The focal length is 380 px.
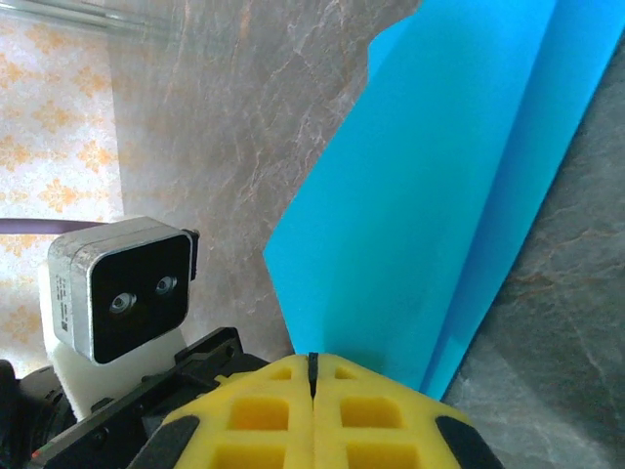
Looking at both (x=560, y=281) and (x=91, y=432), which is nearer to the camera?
(x=560, y=281)

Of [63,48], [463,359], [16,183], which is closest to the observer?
[463,359]

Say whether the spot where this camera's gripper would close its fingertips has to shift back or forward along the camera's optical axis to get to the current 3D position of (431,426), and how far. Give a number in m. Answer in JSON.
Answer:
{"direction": "back", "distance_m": 0.032}

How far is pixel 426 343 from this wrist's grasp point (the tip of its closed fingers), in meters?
0.034

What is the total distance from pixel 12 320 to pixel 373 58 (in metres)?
0.731

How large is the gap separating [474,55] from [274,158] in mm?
115

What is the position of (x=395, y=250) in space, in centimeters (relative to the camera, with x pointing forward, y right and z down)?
(10.2, 2.1, 0.5)

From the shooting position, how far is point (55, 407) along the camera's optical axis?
17.4 cm

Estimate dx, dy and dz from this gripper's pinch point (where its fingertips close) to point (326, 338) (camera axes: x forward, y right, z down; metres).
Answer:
(0.015, 0.003, -0.005)

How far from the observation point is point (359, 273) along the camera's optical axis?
10.4cm

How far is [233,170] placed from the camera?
0.230 meters

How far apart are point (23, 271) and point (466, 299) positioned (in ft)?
2.427

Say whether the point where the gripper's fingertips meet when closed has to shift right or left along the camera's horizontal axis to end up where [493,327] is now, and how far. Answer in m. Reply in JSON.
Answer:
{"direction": "right", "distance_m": 0.045}

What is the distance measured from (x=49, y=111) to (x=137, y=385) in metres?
0.699

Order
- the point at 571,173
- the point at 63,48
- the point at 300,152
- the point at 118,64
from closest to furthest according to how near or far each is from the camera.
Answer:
the point at 571,173
the point at 300,152
the point at 118,64
the point at 63,48

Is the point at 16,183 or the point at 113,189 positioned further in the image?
the point at 113,189

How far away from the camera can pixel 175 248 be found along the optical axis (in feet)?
0.468

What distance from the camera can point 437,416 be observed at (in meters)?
0.064

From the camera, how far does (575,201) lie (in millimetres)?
79

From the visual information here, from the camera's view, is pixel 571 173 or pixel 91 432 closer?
pixel 571 173

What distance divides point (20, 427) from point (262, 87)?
0.191 metres

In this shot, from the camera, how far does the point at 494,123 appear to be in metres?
0.088

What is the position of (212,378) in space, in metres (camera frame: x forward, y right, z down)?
(0.149, -0.041, 0.058)

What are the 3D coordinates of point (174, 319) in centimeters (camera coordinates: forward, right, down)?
(15.4, -5.7, 3.5)

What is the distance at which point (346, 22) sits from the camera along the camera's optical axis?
0.135 metres

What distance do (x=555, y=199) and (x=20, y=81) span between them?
830mm

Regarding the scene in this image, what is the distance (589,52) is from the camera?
0.074m
